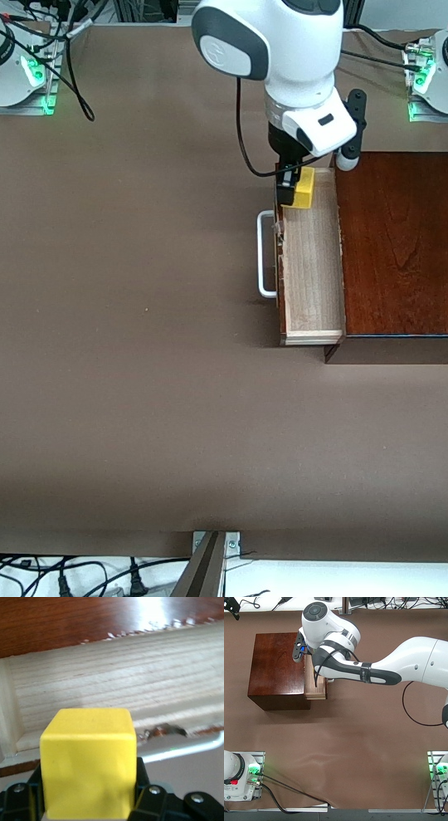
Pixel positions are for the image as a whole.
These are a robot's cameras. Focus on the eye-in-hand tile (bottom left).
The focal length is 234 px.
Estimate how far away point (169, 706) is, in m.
0.282
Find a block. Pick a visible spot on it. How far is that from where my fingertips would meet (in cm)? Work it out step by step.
Where the fingertips would meet: pixel (94, 769), depth: about 16.4 cm
Block: pixel (88, 762), depth: about 11.9 cm
Ahead = object depth - fingertip depth = 11.9 - 16.4 = -4.5 cm
Right of the fingertips: about 0.0 cm
Down from the fingertips: about -2.0 cm
Straight-line distance = sqrt(ahead^2 + right^2 + down^2) = sqrt((-4.5)^2 + 0.0^2 + (-2.0)^2) = 4.9 cm
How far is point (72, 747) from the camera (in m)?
0.118
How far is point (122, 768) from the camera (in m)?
0.119
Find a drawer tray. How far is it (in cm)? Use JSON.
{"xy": [145, 684], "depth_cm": 28.6}
